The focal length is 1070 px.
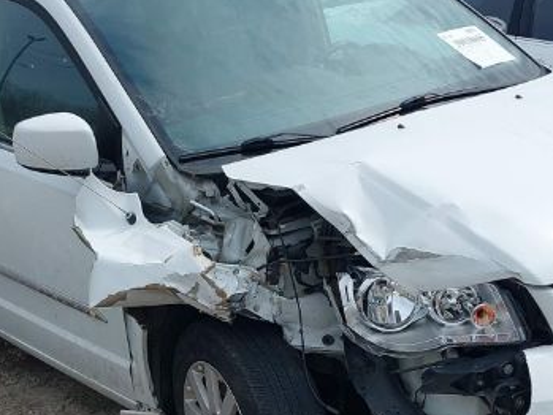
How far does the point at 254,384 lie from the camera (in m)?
3.20

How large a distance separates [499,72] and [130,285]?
1792 millimetres

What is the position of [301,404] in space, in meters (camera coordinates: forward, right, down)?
(3.21, 0.08, 0.60)

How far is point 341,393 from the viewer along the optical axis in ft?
11.5

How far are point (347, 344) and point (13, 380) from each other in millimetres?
2399

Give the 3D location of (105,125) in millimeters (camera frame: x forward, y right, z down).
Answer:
(3684, -591, -280)

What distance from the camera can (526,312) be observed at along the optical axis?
2.87m

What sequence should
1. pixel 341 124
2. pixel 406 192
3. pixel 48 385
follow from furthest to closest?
pixel 48 385 > pixel 341 124 > pixel 406 192

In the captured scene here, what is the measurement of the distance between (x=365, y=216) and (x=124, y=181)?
0.96 metres

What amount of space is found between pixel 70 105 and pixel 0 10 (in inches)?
27.0

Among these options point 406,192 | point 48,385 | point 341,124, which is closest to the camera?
point 406,192

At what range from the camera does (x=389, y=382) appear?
3100 mm

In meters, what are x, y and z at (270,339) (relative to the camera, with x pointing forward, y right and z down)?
(3.27, -0.02, 0.41)

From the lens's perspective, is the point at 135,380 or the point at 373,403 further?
the point at 135,380

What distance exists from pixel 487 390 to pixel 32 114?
205cm

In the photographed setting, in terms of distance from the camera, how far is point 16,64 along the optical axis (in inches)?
163

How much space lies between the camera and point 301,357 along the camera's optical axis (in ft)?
10.7

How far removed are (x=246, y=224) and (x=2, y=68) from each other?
4.87 feet

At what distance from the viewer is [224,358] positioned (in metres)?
3.27

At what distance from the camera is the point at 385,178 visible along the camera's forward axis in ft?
10.3

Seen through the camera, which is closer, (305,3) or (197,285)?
(197,285)

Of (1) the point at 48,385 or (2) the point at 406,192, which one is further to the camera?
(1) the point at 48,385

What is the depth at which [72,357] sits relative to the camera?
4.12 meters
